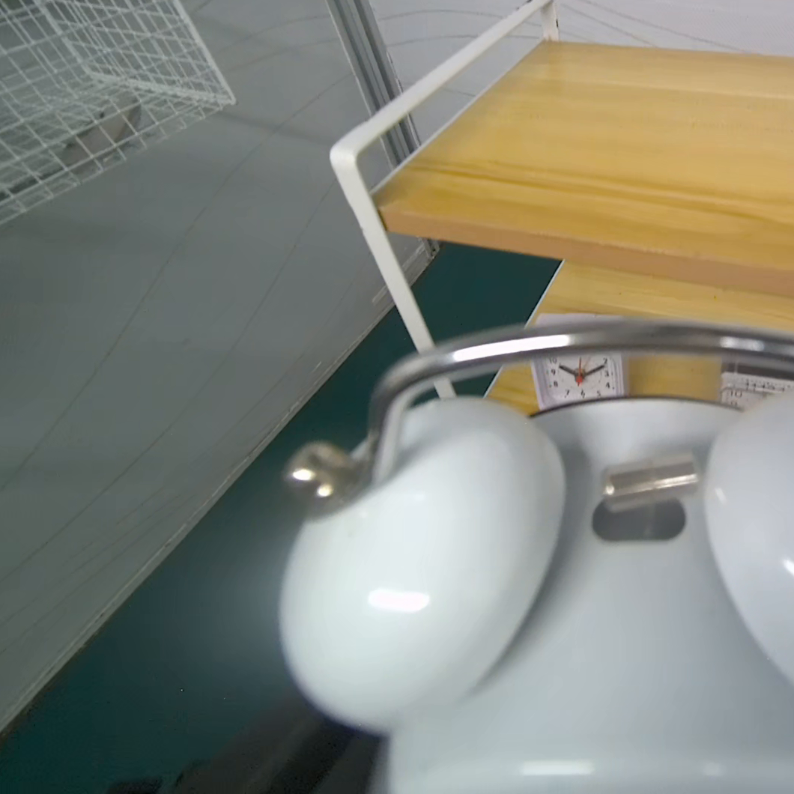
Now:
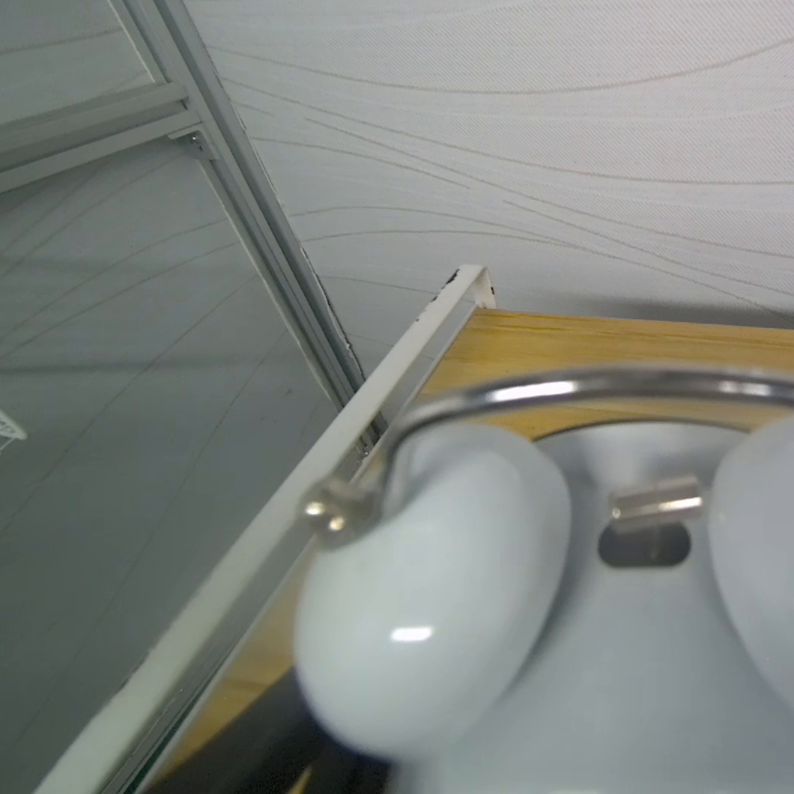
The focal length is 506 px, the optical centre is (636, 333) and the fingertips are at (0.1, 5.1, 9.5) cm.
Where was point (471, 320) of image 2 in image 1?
[532, 53]
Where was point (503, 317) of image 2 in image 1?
[565, 49]
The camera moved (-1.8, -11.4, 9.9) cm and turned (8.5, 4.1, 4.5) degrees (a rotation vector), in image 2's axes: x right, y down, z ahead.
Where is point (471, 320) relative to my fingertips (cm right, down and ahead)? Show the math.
Same point in image 1: (532, 53)
Lens distortion: small, but non-square pixels can throw off triangulation
Estimated depth ~ 24.3 cm
Right of the camera = (x - centre x) * depth / focal length = (471 - 636) * 24.3 / 506 = -7.9 cm
Down from the camera = (y - centre y) * depth / focal length = (320 - 333) * 24.3 / 506 = -0.6 cm
From the fingertips = (right, down, depth) - fingertips = (-7.9, -0.6, 24.3) - (0.1, 5.1, 9.5) = (-8.0, -5.7, 14.8) cm
If I closed now, would that point be between the fingertips? no
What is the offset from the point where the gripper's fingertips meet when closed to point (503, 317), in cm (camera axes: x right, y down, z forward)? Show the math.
Same point in image 1: (565, 49)
Lens distortion: small, but non-square pixels can throw off triangulation
Estimated depth ~ 25.1 cm
Right of the camera = (x - centre x) * depth / focal length = (503 - 636) * 25.1 / 506 = -6.6 cm
Down from the camera = (y - centre y) * depth / focal length = (317 - 333) * 25.1 / 506 = -0.8 cm
From the fingertips = (right, down, depth) - fingertips = (-6.6, -0.8, 25.1) - (0.1, 5.1, 9.5) = (-6.7, -5.9, 15.6) cm
If I closed now, would that point be between the fingertips? no
